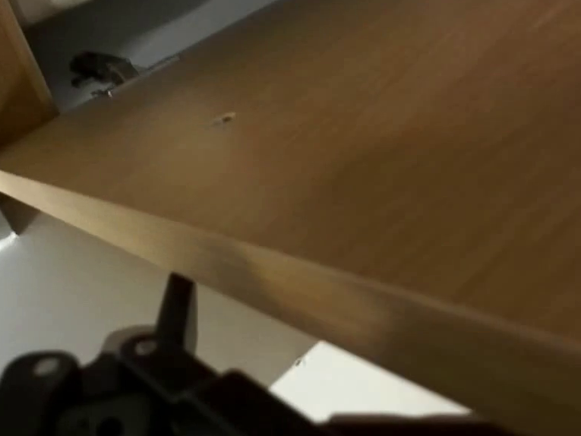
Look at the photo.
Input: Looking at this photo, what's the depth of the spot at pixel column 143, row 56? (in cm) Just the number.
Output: 49.6
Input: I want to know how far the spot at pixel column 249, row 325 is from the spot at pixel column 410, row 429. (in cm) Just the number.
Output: 17.9
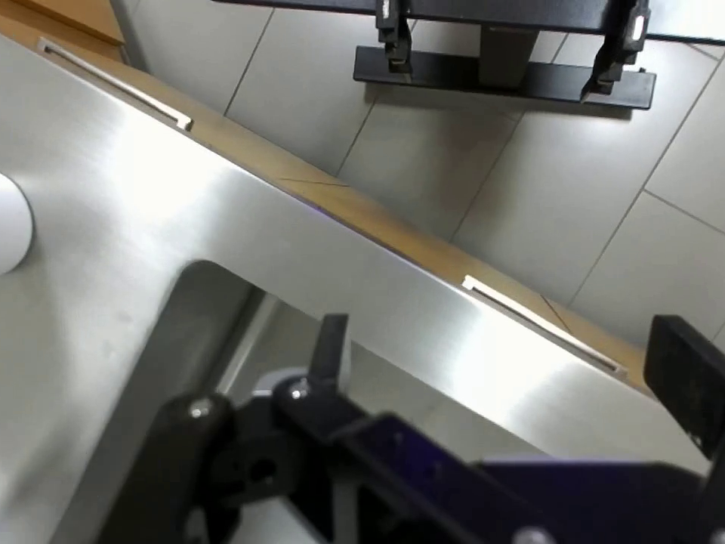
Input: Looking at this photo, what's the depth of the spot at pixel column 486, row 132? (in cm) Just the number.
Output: 123.9
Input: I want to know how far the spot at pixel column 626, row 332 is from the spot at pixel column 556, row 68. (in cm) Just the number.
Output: 60.4
